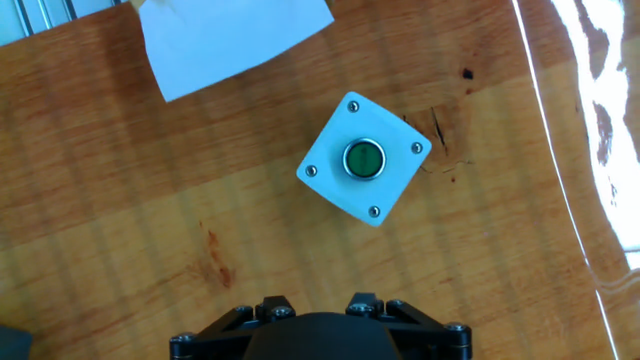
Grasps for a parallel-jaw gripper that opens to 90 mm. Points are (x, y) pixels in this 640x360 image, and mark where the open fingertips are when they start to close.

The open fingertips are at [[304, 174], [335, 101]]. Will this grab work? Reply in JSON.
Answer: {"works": false, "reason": "too_narrow"}

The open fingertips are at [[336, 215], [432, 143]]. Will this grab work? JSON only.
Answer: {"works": true}

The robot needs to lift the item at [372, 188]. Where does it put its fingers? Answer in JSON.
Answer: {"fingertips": [[310, 126], [410, 192]]}

